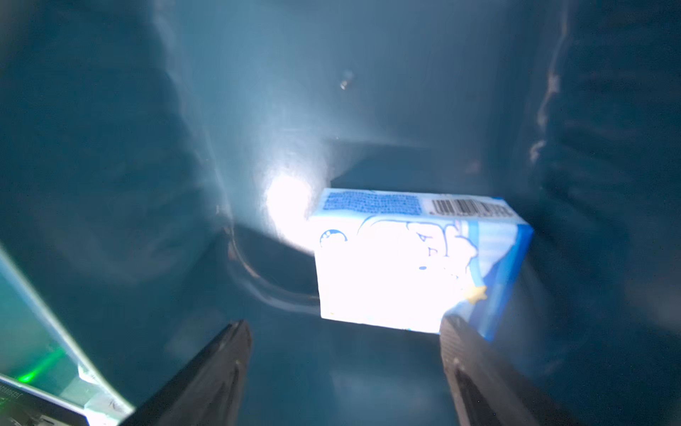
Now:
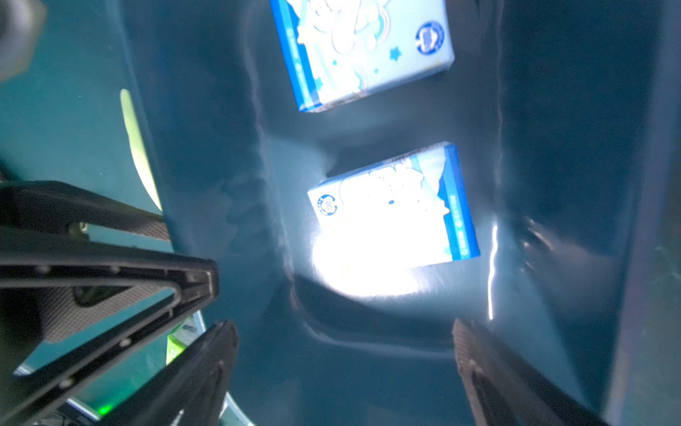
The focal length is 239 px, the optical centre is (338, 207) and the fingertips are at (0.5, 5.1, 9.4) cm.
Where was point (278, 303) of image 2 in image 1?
[212, 257]
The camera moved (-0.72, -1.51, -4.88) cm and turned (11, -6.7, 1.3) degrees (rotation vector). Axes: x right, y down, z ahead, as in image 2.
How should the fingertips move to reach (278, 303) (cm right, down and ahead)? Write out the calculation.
In image 1: (212, 257)
Lens distortion: small
With the camera's turn undone = (212, 257) rotated by (-11, 6.7, -1.3) degrees = (241, 306)
Shift in x = 241 - 278 = -37 px
Pixels from centre = 241 - 338 = -97 px
Depth = (focal length * move right - pixels from centre * move ahead) / shift = (239 * (-0.72) - (-97) * (-4.88)) / (-37) = (-172.08 - 473.36) / (-37) = -645.44 / (-37) = 17.4 cm
Right of the camera ~ -4.4 cm
Down from the camera ~ 6.5 cm
Offset = (right, down, depth) - fingertips = (-4.4, 6.5, 17.4) - (0.5, 5.1, 9.4) = (-4.9, 1.4, 8.0) cm
Would the fingertips close on that exact spot? no
